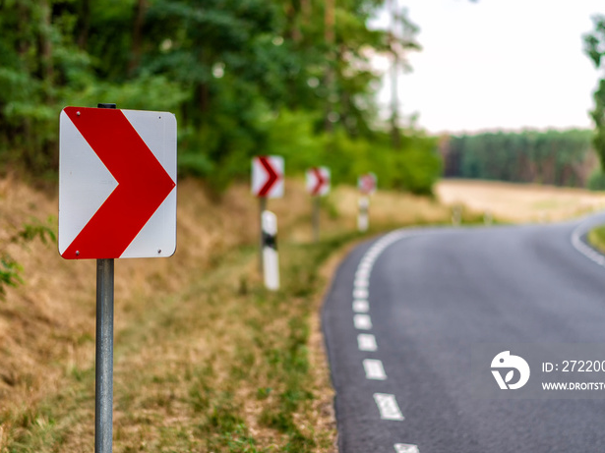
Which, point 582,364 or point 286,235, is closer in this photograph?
point 582,364

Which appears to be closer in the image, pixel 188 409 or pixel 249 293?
pixel 188 409

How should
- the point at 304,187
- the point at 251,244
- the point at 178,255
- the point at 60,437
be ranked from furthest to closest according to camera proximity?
the point at 304,187, the point at 251,244, the point at 178,255, the point at 60,437

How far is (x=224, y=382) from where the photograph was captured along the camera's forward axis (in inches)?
230

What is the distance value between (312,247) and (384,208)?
1469 cm

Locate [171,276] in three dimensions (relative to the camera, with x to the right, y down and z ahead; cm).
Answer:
(-225, 86, 1215)

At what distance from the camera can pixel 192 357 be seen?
6.57m

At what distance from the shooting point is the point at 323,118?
37.5 metres

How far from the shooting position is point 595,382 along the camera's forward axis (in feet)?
19.5

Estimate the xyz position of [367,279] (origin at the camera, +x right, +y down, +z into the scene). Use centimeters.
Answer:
(116, 95, 1249)

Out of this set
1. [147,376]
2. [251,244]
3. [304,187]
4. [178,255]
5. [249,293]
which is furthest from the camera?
[304,187]

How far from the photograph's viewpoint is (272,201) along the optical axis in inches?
881

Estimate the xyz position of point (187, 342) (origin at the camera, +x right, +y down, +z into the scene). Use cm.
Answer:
(-118, 119, 725)

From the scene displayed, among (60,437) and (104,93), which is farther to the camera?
(104,93)

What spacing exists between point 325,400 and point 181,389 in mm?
1158

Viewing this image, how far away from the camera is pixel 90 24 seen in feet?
56.5

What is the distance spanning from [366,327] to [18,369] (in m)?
3.89

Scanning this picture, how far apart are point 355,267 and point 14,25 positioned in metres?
7.72

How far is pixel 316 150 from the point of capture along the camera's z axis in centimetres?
2204

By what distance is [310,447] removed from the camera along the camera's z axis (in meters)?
4.49

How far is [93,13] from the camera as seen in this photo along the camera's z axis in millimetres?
16741

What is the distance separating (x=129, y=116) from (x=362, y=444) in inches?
105

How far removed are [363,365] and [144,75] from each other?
793cm
